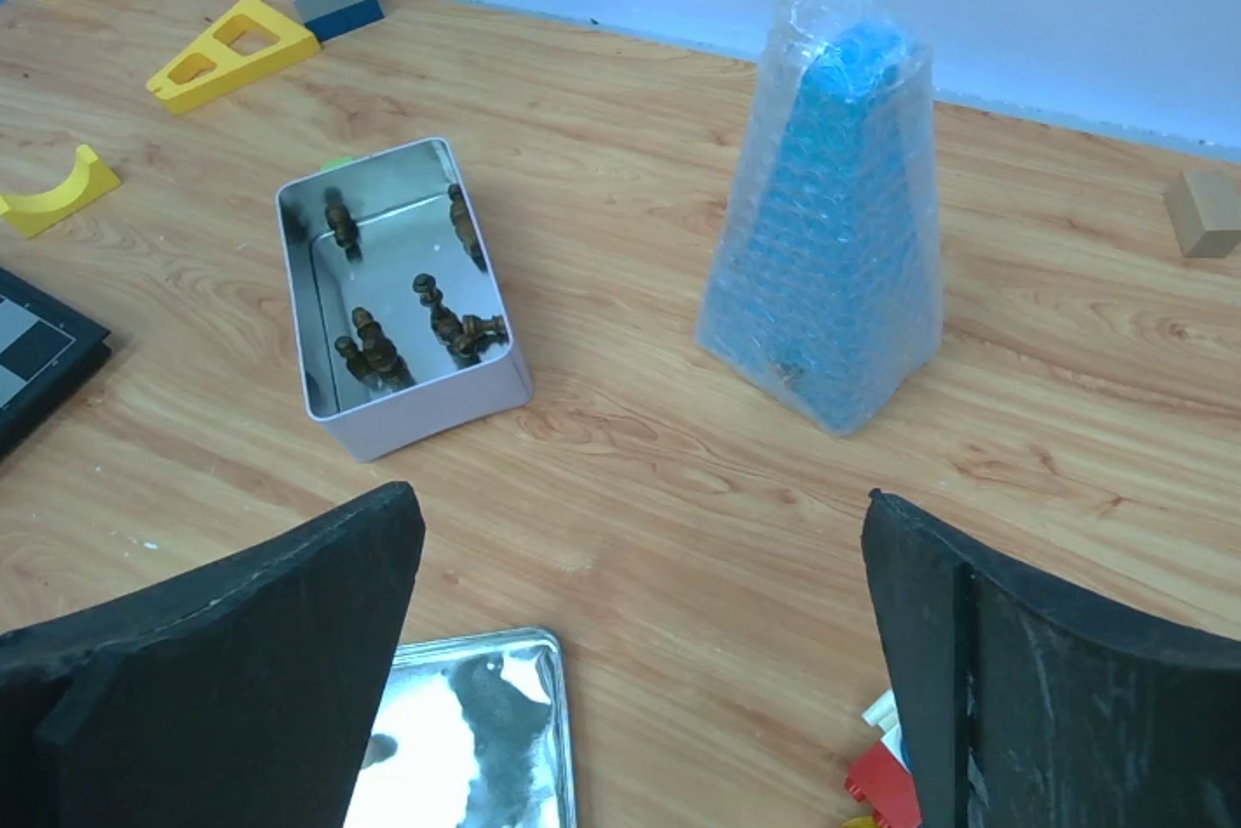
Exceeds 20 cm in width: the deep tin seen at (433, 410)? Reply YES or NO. NO
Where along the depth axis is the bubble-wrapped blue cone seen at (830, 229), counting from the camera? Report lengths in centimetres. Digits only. 30.5
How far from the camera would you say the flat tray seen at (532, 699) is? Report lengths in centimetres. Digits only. 35.8
